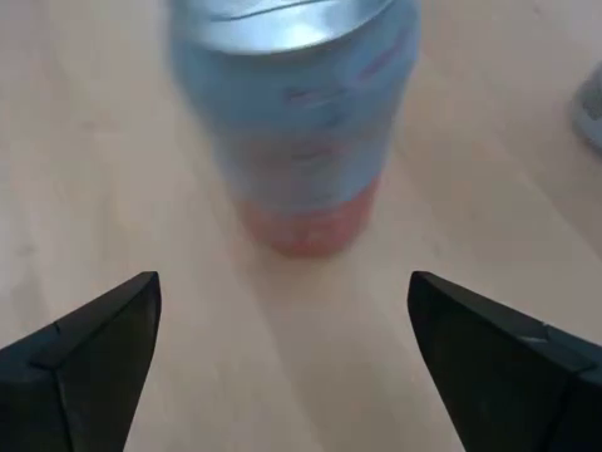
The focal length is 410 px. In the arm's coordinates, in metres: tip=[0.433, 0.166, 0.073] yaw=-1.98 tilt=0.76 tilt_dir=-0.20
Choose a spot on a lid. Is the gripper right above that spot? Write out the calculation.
Lid: pixel (243, 26)
Going straight down, the gripper lands at: (305, 329)
Error right in the picture: about -0.003 m
Error up in the picture: about 0.050 m
Picture right, in the arm's axes = (cos(yaw), sin(yaw)) = (cos(-1.98), sin(-1.98)) = (-0.398, -0.917)
Picture up, in the arm's axes = (-sin(yaw), cos(yaw)) = (0.917, -0.398)
Move = error right * picture right + error up * picture up = -0.003 * (-0.398, -0.917) + 0.050 * (0.917, -0.398) = (0.047, -0.017) m
New position = tip + move = (0.433, 0.166) + (0.047, -0.017) = (0.480, 0.149) m
Distance to move = sqrt(0.047^2 + (-0.017)^2) = 0.050 m
Lined up (within 0.02 m)? 0.050 >= 0.02, so no
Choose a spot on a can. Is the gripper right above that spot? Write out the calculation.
Can: pixel (294, 68)
Going straight down, the gripper lands at: (305, 329)
Error right in the picture: about 0.007 m, after correcting for the viewing angle (in raw pixels, the point is left of the landing spot)
Error up in the picture: about 0.041 m
Picture right, in the arm's axes = (cos(yaw), sin(yaw)) = (cos(-1.98), sin(-1.98)) = (-0.398, -0.917)
Picture up, in the arm's axes = (-sin(yaw), cos(yaw)) = (0.917, -0.398)
Move = error right * picture right + error up * picture up = 0.007 * (-0.398, -0.917) + 0.041 * (0.917, -0.398) = (0.035, -0.023) m
New position = tip + move = (0.433, 0.166) + (0.035, -0.023) = (0.468, 0.143) m
Distance to move = sqrt(0.035^2 + (-0.023)^2) = 0.042 m
Lined up (within 0.02 m)? 0.042 >= 0.02, so no
